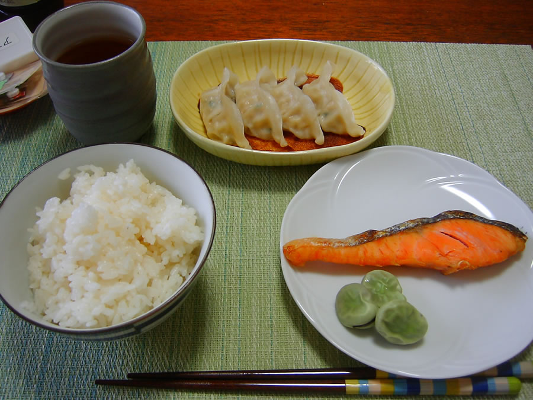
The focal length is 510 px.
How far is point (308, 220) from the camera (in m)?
0.310
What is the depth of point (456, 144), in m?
0.364
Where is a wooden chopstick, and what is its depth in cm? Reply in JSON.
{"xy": [343, 385], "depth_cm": 25.6}
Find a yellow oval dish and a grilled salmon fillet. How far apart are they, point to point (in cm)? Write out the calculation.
Yellow oval dish: at (279, 60), depth ≈ 39.7 cm
Grilled salmon fillet: at (418, 244), depth ≈ 28.9 cm
Offset across the image ≈ 15.4 cm
Depth offset = 39.7 − 28.9 = 10.8 cm
Straight-line distance = √(offset across the image² + depth offset²) = √(15.4² + 10.8²) = 18.8 cm
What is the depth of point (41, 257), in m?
0.252
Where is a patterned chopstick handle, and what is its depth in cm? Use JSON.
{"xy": [436, 387], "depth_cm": 25.6}
